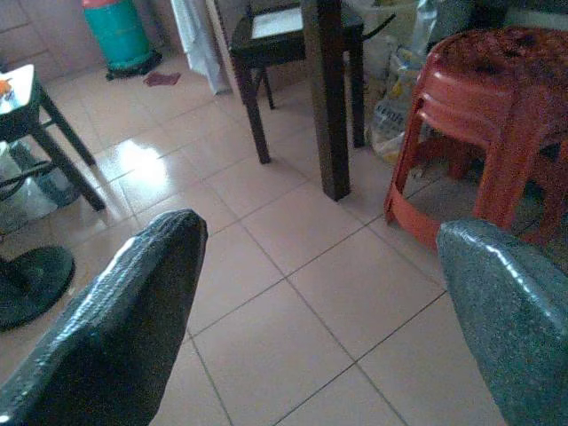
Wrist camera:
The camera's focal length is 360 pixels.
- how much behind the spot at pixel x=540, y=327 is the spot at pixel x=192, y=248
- about 3.0 cm
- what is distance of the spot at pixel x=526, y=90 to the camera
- about 55.8 cm
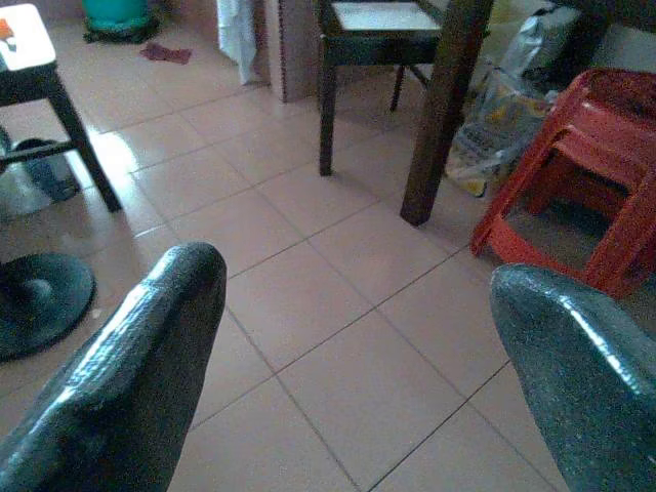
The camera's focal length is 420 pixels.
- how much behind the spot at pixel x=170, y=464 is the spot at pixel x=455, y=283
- about 94.2 cm
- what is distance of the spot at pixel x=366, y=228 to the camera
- about 113.6 cm
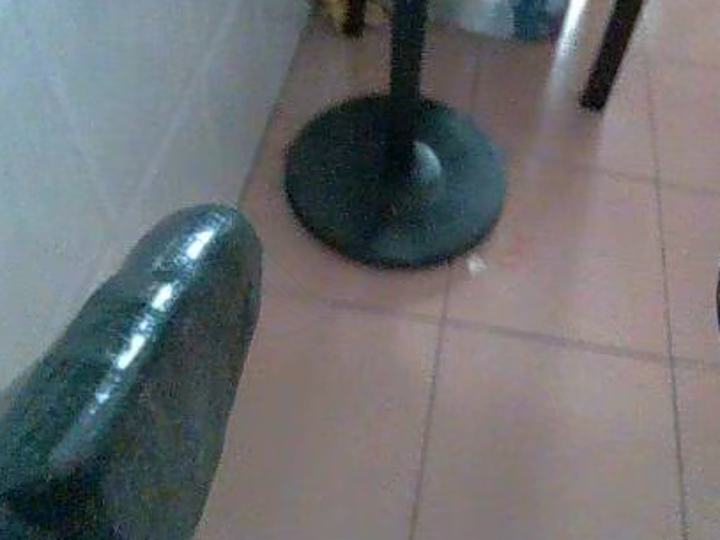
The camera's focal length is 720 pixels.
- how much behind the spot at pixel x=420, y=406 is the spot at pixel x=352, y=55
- about 23.4 cm
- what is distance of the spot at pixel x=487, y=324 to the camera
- about 82.8 cm
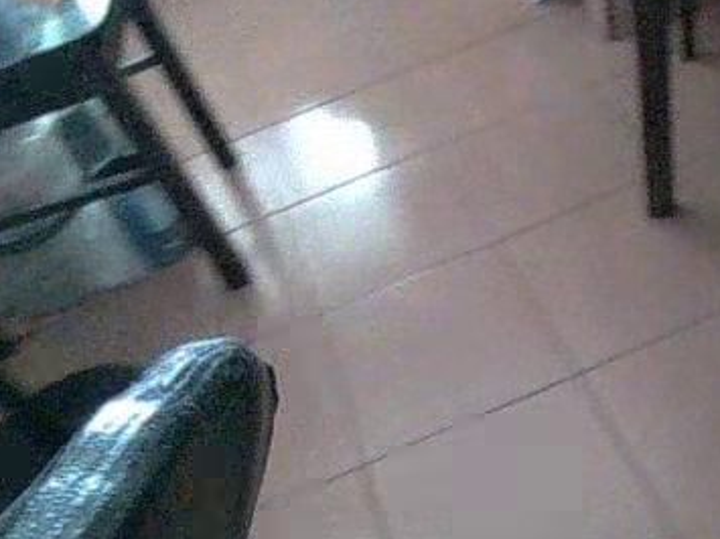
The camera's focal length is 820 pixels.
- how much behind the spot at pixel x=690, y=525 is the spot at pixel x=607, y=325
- about 20.0 cm
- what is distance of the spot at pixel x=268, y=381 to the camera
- about 10.6 cm
